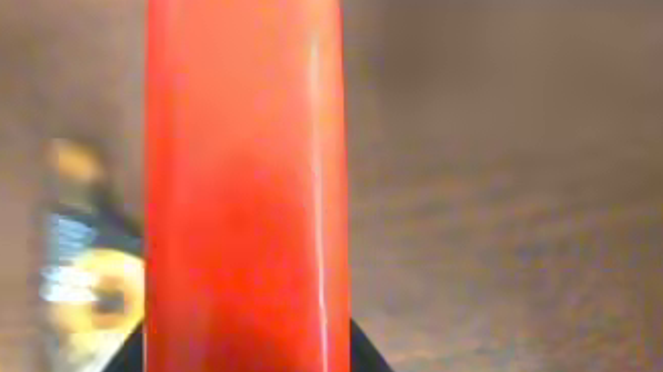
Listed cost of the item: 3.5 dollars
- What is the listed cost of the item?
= 3.5 dollars
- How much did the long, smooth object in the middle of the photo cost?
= I can't tell its price from the photo.
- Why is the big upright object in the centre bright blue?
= It isn't blue; it's red-orange.
- Say whether the surface at 96,177 is located less than 4.5 inches from the camera that shot this. Yes or no?
= no
- Who's closer to the camera, the surface at 116,147 or the red-orange bar at 236,135?
= red-orange bar at 236,135
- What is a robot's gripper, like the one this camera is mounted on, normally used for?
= Grasping and holding objects
